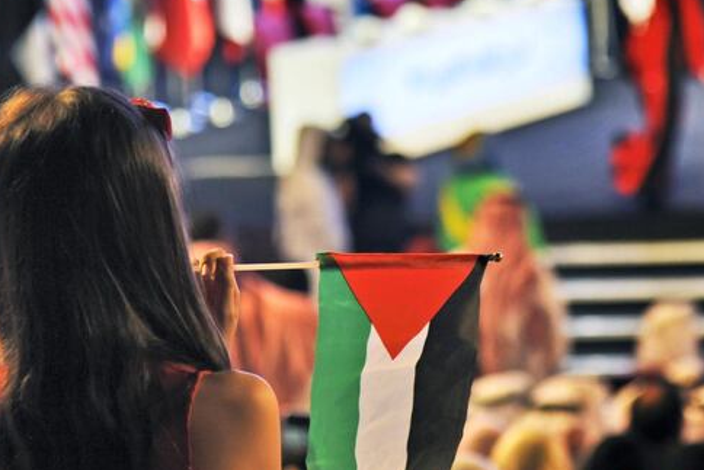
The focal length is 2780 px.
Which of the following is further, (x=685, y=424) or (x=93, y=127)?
(x=685, y=424)

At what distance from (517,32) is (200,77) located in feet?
9.89

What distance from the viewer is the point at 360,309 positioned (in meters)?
3.46

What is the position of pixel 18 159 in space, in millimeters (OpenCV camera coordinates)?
(-358, -81, 2985)

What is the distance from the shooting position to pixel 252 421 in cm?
288

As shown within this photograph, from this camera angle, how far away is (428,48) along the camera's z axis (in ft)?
61.1

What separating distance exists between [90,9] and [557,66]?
3620 millimetres

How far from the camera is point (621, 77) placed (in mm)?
22359

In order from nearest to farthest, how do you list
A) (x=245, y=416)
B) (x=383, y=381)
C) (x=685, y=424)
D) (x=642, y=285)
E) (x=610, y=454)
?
1. (x=245, y=416)
2. (x=383, y=381)
3. (x=610, y=454)
4. (x=685, y=424)
5. (x=642, y=285)

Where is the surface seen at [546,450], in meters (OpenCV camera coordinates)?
(0.50, 0.55, 7.16)

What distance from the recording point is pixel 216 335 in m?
2.99

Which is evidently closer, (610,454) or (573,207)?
(610,454)

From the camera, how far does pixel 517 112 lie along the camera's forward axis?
65.3 feet

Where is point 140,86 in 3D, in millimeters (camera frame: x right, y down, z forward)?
(-1489, -1043, 19593)

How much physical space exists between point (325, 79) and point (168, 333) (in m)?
15.4

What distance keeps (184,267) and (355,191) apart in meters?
10.1

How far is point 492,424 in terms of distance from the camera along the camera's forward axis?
8669 mm

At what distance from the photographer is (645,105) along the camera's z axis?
16.3 m

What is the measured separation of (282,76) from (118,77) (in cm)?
142

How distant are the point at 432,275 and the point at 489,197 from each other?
8815 millimetres

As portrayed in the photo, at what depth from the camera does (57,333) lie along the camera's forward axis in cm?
295

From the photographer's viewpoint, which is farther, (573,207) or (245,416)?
(573,207)

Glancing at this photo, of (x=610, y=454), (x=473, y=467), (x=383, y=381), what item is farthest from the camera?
(x=610, y=454)
